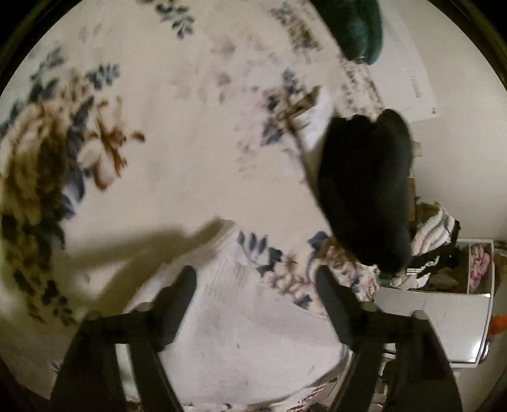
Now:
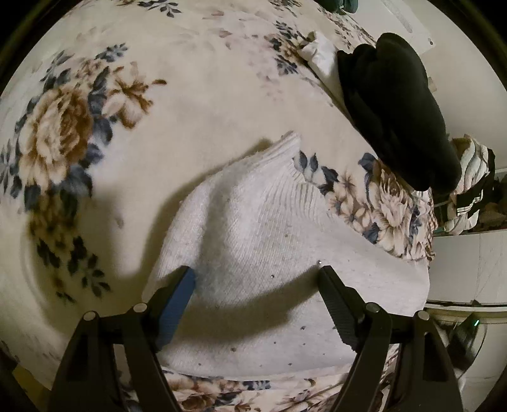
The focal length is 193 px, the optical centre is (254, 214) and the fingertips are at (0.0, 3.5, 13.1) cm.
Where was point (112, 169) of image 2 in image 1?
[82, 229]
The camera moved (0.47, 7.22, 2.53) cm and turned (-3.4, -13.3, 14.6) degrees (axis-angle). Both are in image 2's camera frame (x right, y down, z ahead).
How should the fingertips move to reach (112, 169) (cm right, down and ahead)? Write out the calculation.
In image 1: (82, 229)
Lens distortion: too large to triangulate
Depth by eye ≈ 11.9 cm
Right of the camera ≈ -11.2 cm
Down from the camera ≈ -3.6 cm
From the fingertips = (right, down, depth) - fingertips = (-11.2, -3.6, 11.9) - (0.0, 3.5, 13.1) = (-11.2, -7.1, -1.2) cm
If I closed now, would that point be between the fingertips? no
